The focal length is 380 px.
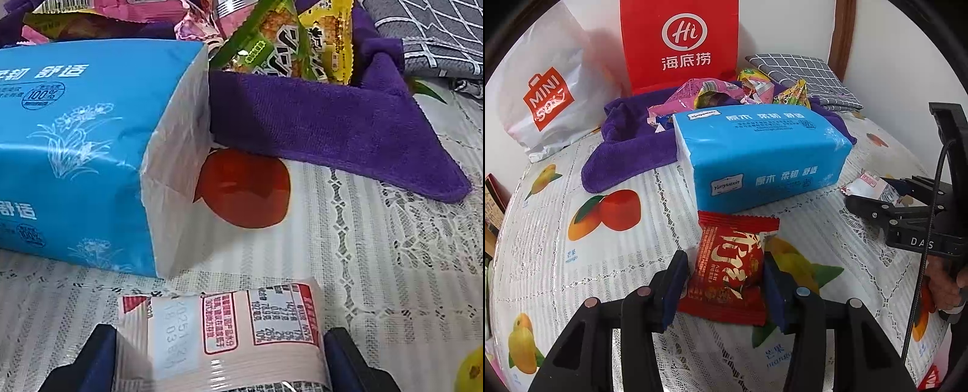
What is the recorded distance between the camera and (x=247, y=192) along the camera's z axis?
6.60 inches

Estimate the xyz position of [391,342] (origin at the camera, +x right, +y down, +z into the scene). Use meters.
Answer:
(0.054, 0.051, 0.119)

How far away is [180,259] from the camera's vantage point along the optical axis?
14.1 centimetres

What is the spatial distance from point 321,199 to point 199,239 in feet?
0.190

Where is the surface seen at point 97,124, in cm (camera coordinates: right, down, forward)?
(-4.2, -2.2, 10.4)

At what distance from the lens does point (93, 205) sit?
4.30 inches

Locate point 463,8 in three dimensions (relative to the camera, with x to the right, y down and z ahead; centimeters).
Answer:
(23.4, -20.4, 31.0)

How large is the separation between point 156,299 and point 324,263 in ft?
0.223

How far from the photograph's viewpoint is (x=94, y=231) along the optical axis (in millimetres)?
118

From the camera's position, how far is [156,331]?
10.1cm

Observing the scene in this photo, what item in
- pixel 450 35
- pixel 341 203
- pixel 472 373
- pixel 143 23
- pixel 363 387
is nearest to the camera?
pixel 363 387

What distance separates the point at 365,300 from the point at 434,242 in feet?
0.164

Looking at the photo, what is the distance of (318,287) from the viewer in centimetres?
13.5

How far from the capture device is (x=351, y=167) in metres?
0.179

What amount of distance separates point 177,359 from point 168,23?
0.220 m

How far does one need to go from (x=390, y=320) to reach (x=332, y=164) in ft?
0.270

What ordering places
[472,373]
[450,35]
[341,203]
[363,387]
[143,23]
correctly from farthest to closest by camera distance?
[450,35]
[143,23]
[341,203]
[472,373]
[363,387]

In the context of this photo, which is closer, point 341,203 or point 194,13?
point 341,203

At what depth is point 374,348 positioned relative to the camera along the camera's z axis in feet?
0.386

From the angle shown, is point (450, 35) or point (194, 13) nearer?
point (194, 13)

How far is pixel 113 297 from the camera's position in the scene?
12.7 centimetres

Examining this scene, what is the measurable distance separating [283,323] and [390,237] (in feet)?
0.254

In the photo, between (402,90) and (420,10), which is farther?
(420,10)
